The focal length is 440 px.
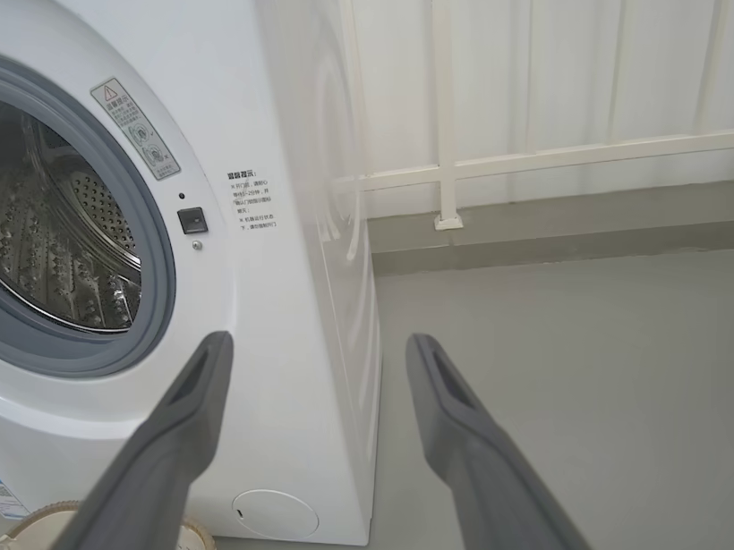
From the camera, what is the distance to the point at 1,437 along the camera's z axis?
1.563ft

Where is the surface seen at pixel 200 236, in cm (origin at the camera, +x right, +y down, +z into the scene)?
(-13.8, -3.1, 34.9)

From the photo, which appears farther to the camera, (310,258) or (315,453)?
(315,453)

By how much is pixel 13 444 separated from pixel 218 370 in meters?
0.600

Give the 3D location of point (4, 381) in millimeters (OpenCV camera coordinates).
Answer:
(-423, 126, 452)

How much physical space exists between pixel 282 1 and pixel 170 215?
0.593 ft

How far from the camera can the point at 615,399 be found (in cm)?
72.1

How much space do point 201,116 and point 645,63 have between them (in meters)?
1.085

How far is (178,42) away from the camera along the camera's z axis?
26.4 centimetres

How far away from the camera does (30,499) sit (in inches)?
21.38

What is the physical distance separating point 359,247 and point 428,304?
1.443 ft

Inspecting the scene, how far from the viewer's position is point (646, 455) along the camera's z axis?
62.5 centimetres

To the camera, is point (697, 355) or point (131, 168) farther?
point (697, 355)

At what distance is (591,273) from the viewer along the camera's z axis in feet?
3.493

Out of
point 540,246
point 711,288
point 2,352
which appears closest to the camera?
point 2,352

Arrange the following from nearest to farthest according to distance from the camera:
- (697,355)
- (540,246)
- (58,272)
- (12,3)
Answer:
(12,3) < (58,272) < (697,355) < (540,246)

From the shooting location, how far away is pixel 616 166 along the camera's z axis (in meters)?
1.205

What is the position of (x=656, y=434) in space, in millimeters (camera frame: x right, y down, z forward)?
(397, 221, 655)

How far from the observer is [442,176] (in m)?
1.097

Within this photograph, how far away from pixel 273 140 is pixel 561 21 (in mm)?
954

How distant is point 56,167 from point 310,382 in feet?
1.833

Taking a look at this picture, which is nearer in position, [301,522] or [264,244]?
[264,244]

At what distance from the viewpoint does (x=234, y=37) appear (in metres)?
0.262
